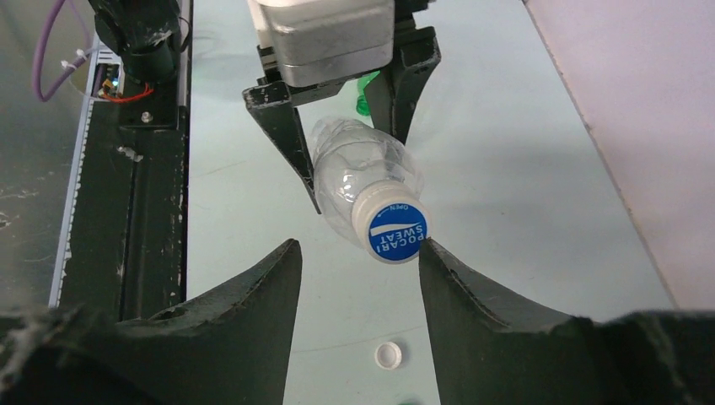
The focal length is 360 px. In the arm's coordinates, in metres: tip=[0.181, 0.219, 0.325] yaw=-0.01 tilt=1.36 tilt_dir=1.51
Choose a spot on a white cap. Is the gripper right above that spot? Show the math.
White cap: pixel (390, 215)
Spot straight below the gripper: (358, 246)
Offset right in the picture ≈ 0.010 m
Offset up in the picture ≈ 0.007 m
Picture right, in the arm's axes = (cos(yaw), sin(yaw)) = (cos(-0.01), sin(-0.01)) = (1.000, -0.010)
Picture up, in the arm's axes = (-sin(yaw), cos(yaw)) = (0.010, 1.000)
Move = offset right · picture right + offset up · picture up = 0.010 · (1.000, -0.010) + 0.007 · (0.010, 1.000) = (0.010, 0.007) m
Goal = tip + move = (0.181, 0.219) + (0.010, 0.007) = (0.191, 0.226) m
Length of the move = √(0.010² + 0.007²) = 0.012 m
Lined up (within 0.02 m)? 0.012 < 0.02, so yes
